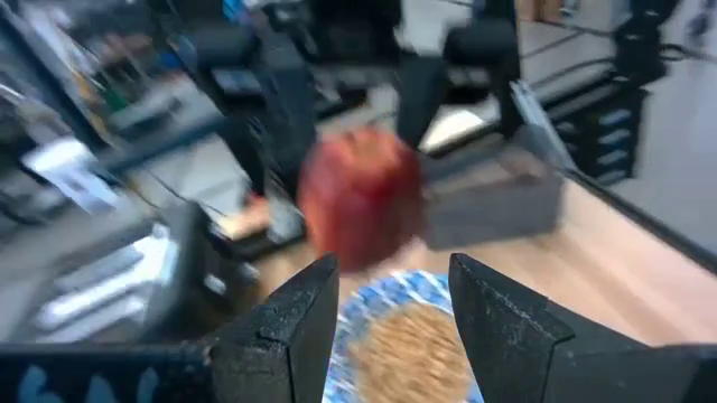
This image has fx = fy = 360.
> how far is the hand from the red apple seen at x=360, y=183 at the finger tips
5.2 centimeters
